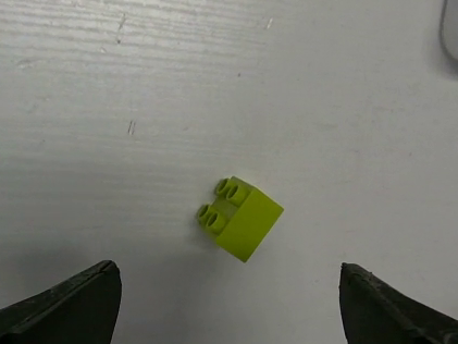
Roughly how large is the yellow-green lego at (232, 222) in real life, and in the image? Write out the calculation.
Real size ≈ 3.1 cm
Endpoints: (217, 243), (257, 188)
Size in the image = √((257 - 217)² + (243 - 188)²) = 68 px
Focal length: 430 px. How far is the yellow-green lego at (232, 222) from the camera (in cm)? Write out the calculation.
Depth = focal length × real size / size in the image = 430 × 3.1 / 68 = 19.6 cm
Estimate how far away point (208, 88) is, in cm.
20.4
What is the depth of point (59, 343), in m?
0.102
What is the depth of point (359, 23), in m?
0.222
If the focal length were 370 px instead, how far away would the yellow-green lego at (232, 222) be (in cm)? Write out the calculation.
Depth = focal length × real size / size in the image = 370 × 3.1 / 68 = 16.9 cm
